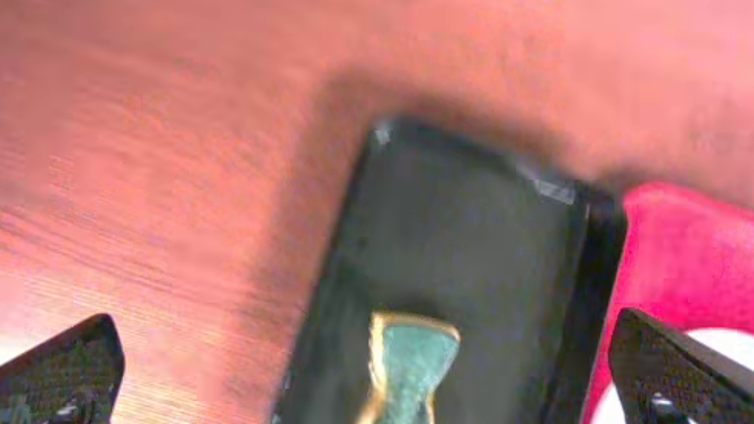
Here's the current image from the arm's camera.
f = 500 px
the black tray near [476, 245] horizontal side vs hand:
Right.
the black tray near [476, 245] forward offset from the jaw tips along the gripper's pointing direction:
226 mm.
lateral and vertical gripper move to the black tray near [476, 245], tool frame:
Right 77 mm, down 140 mm.
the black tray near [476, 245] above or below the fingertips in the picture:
Above.
